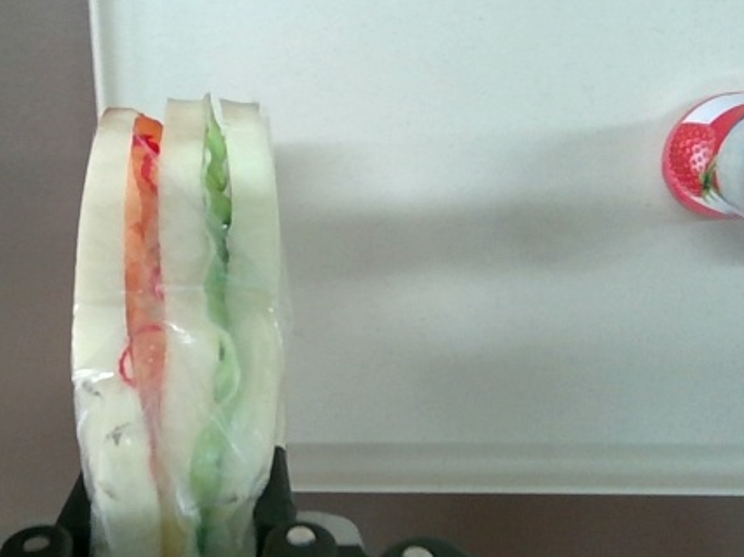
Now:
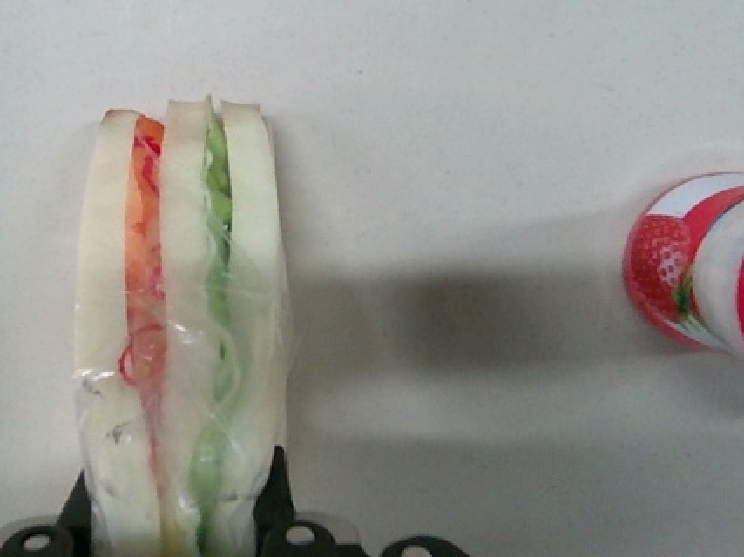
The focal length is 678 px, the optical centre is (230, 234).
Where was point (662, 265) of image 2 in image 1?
[693, 157]
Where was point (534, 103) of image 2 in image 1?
[606, 42]
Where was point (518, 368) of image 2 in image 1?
[583, 234]
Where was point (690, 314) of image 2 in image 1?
[712, 189]
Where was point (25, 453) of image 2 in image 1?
hidden
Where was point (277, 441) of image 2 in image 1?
on the gripper
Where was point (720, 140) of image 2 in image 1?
[737, 68]
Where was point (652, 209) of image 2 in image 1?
[686, 119]
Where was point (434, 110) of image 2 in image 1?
[534, 47]
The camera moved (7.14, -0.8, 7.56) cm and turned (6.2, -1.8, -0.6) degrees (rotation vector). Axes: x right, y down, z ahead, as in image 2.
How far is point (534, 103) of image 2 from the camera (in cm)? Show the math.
In image 1: (606, 42)
Lens distortion: small
With the camera's turn undone = (606, 42) rotated by (-6.2, 1.8, 0.6) degrees = (626, 120)
Parallax in x = 626 - 534 = 92 px
Pixels from centre = 626 - 230 = 396 px
Depth = (focal length * move right - pixels from centre * move ahead) / parallax = (678 * 7.14 - 396 * 7.56) / 92 = (4840.92 - 2993.76) / 92 = 1847.16 / 92 = 20.1 cm
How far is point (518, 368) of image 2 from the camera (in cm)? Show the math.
In image 1: (583, 234)
Lens distortion: small
With the camera's turn undone = (583, 234) rotated by (-6.2, 1.8, 0.6) degrees = (612, 312)
Parallax in x = 612 - 518 = 94 px
Pixels from centre = 612 - 230 = 382 px
Depth = (focal length * move right - pixels from centre * move ahead) / parallax = (678 * 7.14 - 382 * 7.56) / 94 = (4840.92 - 2887.92) / 94 = 1953 / 94 = 20.8 cm
